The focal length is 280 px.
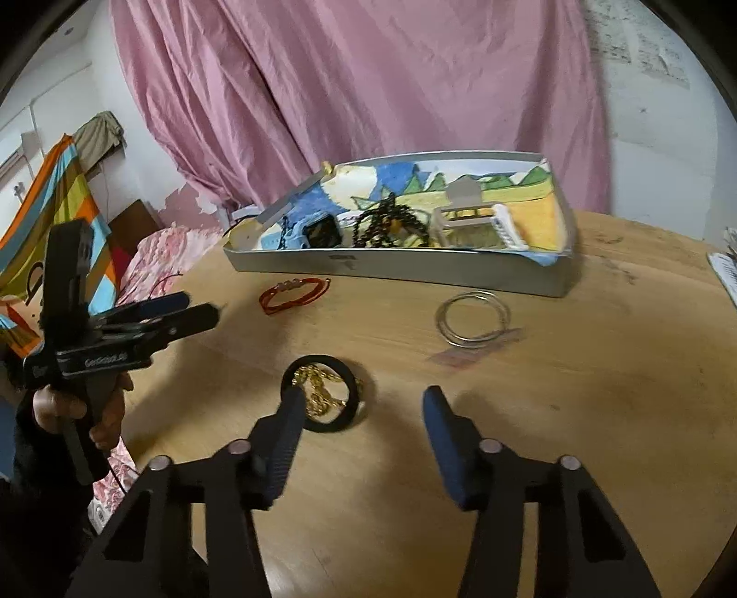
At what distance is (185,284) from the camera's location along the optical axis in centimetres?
37.0

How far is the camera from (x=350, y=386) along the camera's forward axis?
0.16m

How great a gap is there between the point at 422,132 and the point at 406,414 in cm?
81.5

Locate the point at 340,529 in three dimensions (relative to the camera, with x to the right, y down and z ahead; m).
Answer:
(-0.012, 0.101, 0.109)

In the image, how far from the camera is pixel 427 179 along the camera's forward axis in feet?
1.11

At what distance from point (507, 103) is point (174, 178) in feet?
6.59

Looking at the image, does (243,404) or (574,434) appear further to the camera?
(243,404)

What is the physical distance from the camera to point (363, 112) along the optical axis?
0.71 m

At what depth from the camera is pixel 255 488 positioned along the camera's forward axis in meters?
0.06

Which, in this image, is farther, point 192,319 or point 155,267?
point 155,267

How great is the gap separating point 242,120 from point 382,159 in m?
0.64

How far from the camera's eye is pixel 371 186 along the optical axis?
0.39 meters

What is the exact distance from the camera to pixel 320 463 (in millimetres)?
138

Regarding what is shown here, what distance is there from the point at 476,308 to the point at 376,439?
0.347 ft

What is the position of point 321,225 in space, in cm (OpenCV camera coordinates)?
(-3.9, -8.9, 25.0)

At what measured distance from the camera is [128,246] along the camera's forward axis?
1703 millimetres

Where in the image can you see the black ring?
(322,396)

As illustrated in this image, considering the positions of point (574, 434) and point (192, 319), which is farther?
point (192, 319)
